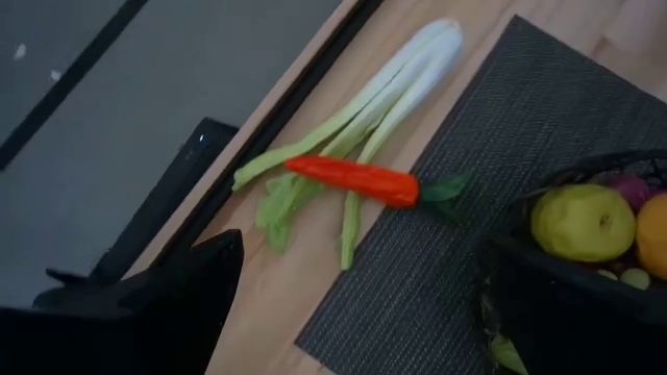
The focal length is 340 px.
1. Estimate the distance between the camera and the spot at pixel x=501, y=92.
0.411 m.
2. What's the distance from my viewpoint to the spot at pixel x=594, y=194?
It's 0.282 m away.
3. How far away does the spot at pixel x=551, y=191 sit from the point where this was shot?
That's 0.300 m.
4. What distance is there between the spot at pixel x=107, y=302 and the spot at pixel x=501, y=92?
Around 0.450 m.
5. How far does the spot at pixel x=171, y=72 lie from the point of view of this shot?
Approximately 1.281 m.
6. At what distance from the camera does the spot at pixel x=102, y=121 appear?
It's 1.266 m away.
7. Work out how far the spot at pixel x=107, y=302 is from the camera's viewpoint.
The spot at pixel x=107, y=302 sits about 0.061 m away.
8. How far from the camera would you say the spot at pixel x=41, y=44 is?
I'd estimate 1.303 m.
